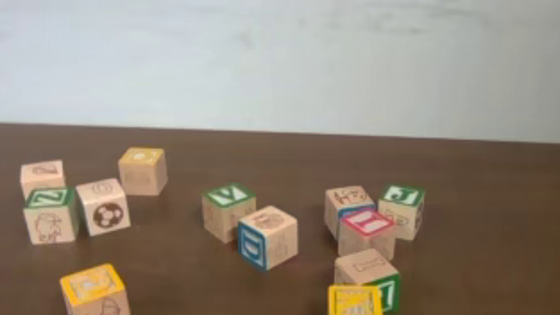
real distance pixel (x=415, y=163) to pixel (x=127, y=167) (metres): 0.266
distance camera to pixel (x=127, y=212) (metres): 0.460
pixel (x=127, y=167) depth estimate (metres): 0.501
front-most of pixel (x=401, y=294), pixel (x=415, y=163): pixel (x=401, y=294)
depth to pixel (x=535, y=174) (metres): 0.540
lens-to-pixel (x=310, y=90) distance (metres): 0.609
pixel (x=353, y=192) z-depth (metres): 0.446
